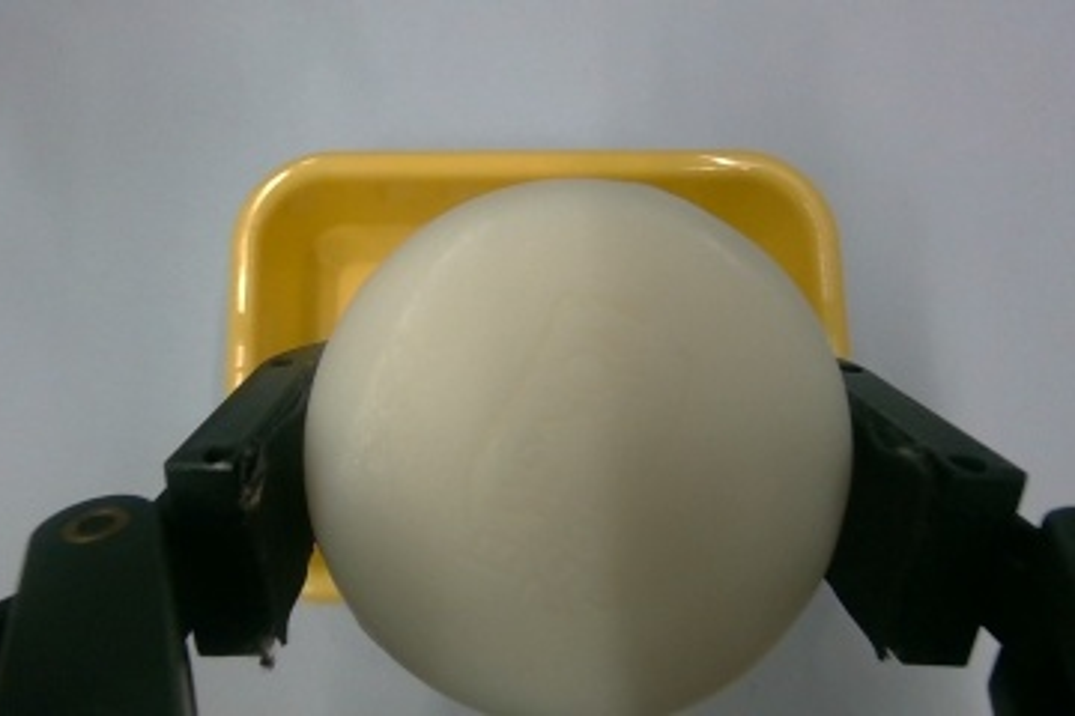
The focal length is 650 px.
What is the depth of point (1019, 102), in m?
0.183
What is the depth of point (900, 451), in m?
0.068
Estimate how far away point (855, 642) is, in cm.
16.3
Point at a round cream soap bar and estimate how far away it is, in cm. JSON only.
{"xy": [580, 425], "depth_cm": 6.0}
